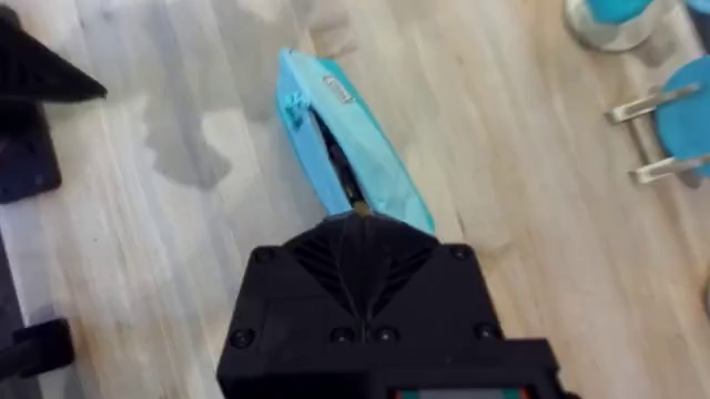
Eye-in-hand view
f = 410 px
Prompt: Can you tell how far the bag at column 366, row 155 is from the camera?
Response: 35.1 cm

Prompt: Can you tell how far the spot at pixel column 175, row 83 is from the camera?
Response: 42.6 cm

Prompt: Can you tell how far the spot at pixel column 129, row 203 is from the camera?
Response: 41.4 cm

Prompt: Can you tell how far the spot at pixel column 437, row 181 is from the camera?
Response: 42.3 cm

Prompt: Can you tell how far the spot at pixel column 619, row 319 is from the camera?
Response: 41.4 cm

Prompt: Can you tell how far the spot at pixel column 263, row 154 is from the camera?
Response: 42.2 cm

